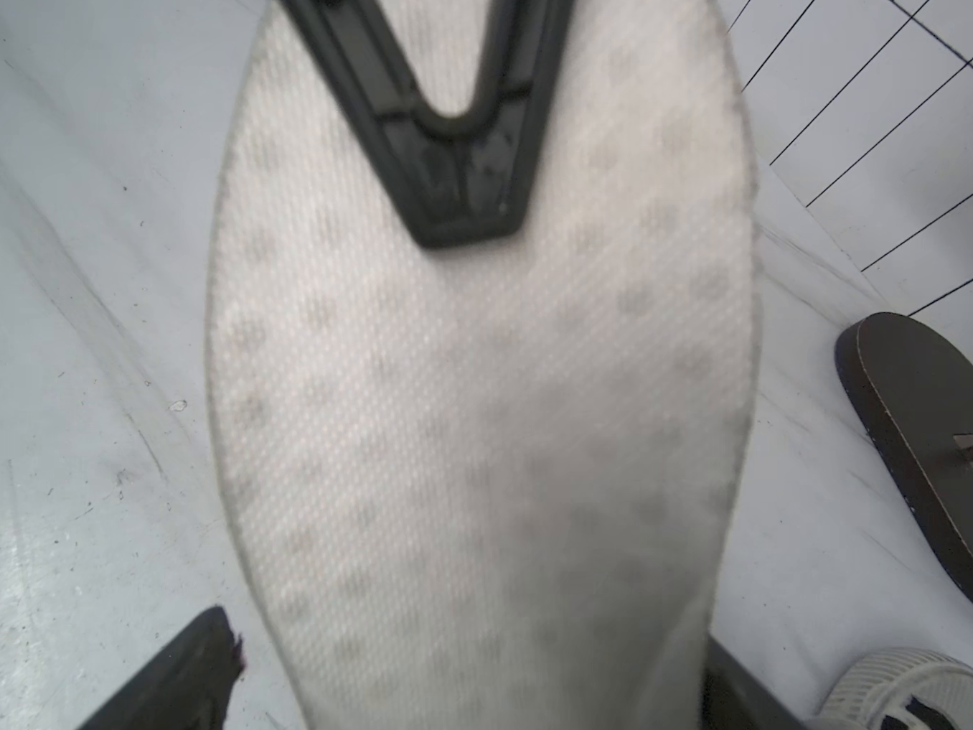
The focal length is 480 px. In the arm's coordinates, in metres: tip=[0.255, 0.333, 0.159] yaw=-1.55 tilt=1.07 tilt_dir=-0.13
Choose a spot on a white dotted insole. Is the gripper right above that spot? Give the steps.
White dotted insole: at (476, 413)
Where the gripper would land: (352, 671)
Gap right in the picture ~ -0.008 m (measured in the arm's xy plane; from this camera angle, the point appears right of the landing spot)
Gap up in the picture ~ 0.021 m
Picture right, in the arm's axes = (cos(yaw), sin(yaw)) = (cos(-1.55), sin(-1.55)) = (0.021, -1.000)
Picture up, in the arm's axes = (-sin(yaw), cos(yaw)) = (1.000, 0.021)
Move = gap right * picture right + gap up * picture up = -0.008 * (0.021, -1.000) + 0.021 * (1.000, 0.021) = (0.021, 0.008) m
Target = tip + move = (0.255, 0.333) + (0.021, 0.008) = (0.276, 0.341) m
Length of the move = sqrt(0.021**2 + 0.008**2) = 0.022 m
Lined up (within 0.02 m)? 0.022 >= 0.02, so no
